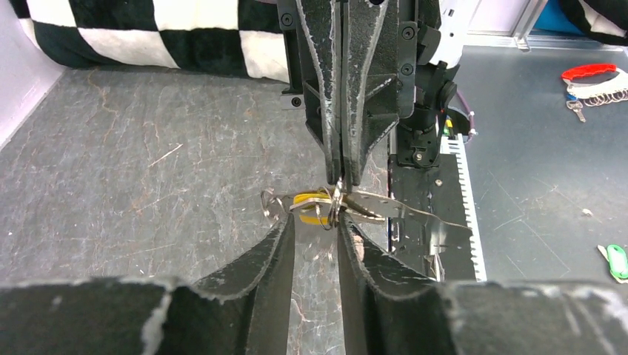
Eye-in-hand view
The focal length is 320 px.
Based on this photo, what's the distance between the spot at pixel x=398, y=201 and the spot at pixel x=159, y=249 in cm?
around 36.7 cm
From where this photo was taken, how far away is the spot at pixel x=393, y=221 in cm?
around 48.3 cm
Camera-to-spot at pixel x=159, y=249 range in cm?
around 46.8 cm
